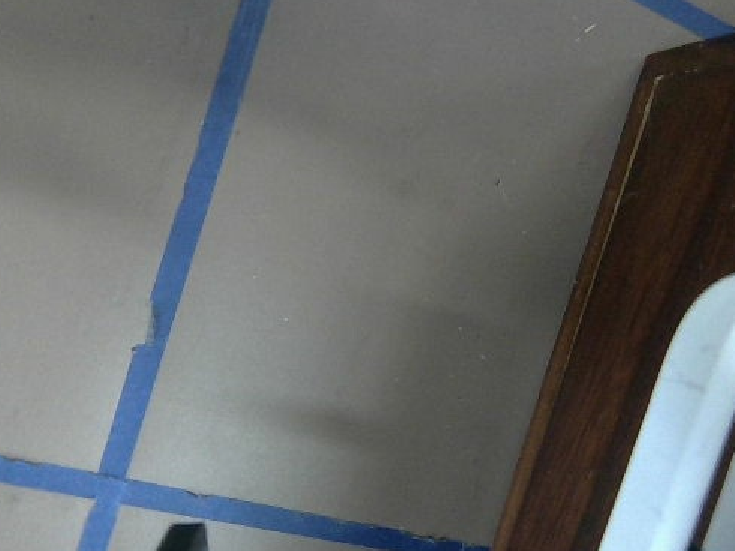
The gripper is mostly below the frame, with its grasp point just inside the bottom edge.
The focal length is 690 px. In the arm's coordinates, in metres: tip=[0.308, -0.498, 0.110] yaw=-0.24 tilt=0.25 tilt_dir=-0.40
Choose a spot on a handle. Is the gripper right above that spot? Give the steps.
Handle: at (699, 415)
Spot straight below the gripper: (324, 395)
Error right in the image ≈ 0.053 m
Error up in the image ≈ 0.032 m, after correcting for the viewing angle (in raw pixels, the point is below the landing spot)
Image right, in the arm's axes = (cos(yaw), sin(yaw)) = (cos(-0.24), sin(-0.24)) = (0.971, -0.238)
Image up, in the arm's axes = (-sin(yaw), cos(yaw)) = (0.238, 0.971)
Move = error right · image right + error up · image up = 0.053 · (0.971, -0.238) + 0.032 · (0.238, 0.971) = (0.059, 0.018) m
Target = tip + move = (0.308, -0.498) + (0.059, 0.018) = (0.367, -0.480) m
Distance to move = √(0.059² + 0.018²) = 0.062 m
Lined up (within 0.02 m)? 0.062 ≥ 0.02, so no
